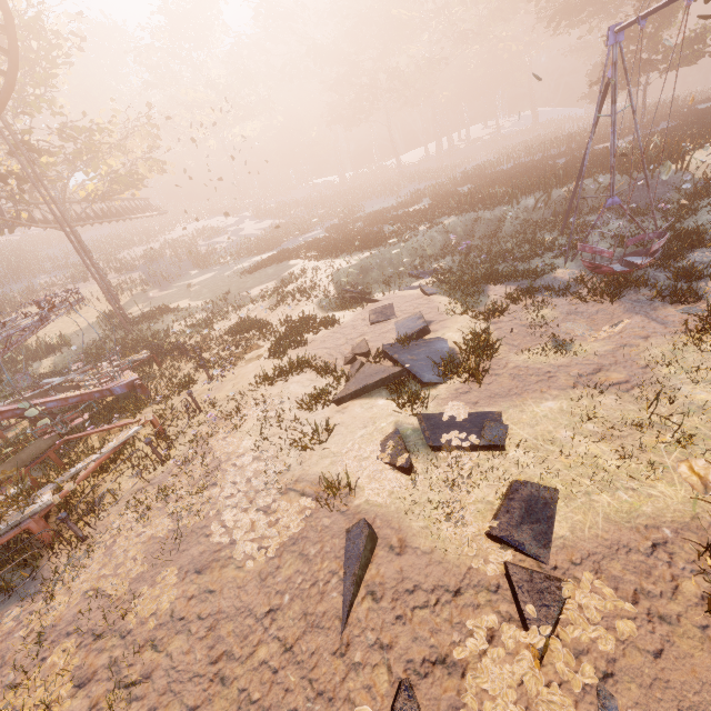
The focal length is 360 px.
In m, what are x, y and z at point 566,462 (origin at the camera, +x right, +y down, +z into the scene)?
(3.31, 1.69, 5.59)

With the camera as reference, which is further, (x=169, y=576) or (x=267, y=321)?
(x=267, y=321)

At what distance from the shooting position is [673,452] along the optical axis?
520 cm

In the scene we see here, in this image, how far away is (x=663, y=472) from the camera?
4.99 meters

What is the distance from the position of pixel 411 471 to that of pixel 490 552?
6.09ft

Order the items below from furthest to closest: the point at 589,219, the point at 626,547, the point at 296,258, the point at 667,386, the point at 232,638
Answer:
the point at 296,258, the point at 589,219, the point at 667,386, the point at 232,638, the point at 626,547

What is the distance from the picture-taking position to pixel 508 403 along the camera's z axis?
282 inches

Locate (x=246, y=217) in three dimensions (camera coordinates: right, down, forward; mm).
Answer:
(-15670, -19806, 50906)

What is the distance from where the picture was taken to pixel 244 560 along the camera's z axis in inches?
224

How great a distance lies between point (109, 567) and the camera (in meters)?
6.03

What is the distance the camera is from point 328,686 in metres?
4.01

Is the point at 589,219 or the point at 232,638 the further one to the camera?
the point at 589,219

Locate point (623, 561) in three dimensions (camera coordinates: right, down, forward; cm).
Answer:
(317, 244, 420)

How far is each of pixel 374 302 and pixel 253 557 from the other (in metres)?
11.0

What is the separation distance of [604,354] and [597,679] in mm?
6037

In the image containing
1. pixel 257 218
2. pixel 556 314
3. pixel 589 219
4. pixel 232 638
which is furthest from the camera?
pixel 257 218

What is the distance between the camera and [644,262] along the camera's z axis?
1024 cm

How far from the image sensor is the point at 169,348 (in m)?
15.9

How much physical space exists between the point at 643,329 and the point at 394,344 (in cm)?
582

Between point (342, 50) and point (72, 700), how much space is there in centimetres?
6235

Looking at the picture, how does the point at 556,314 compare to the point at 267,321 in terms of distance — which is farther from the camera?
the point at 267,321

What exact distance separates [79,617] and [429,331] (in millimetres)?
9618

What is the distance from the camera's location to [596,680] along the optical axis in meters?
3.39
